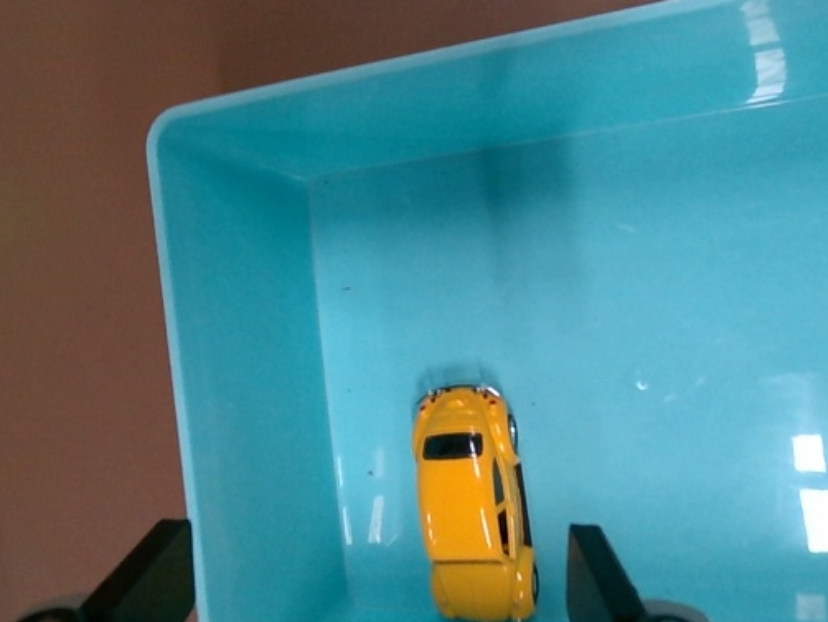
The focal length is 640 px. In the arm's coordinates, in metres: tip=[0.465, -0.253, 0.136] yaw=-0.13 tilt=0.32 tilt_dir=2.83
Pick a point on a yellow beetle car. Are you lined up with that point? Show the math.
Yellow beetle car: pixel (465, 436)
Going straight down, the gripper lands at: (482, 431)
Error right in the image ≈ -0.007 m
Error up in the image ≈ -0.003 m
Image right, in the arm's axes = (cos(yaw), sin(yaw)) = (cos(-0.13), sin(-0.13)) = (0.992, -0.130)
Image up, in the arm's axes = (-sin(yaw), cos(yaw)) = (0.130, 0.992)
Move = error right * image right + error up * image up = -0.007 * (0.992, -0.130) + (-0.003) * (0.130, 0.992) = (-0.007, -0.002) m
Target = tip + move = (0.465, -0.253) + (-0.007, -0.002) = (0.458, -0.255) m
Distance to move = sqrt((-0.007)^2 + (-0.002)^2) = 0.007 m
Lined up (within 0.02 m)? 0.007 < 0.02, so yes
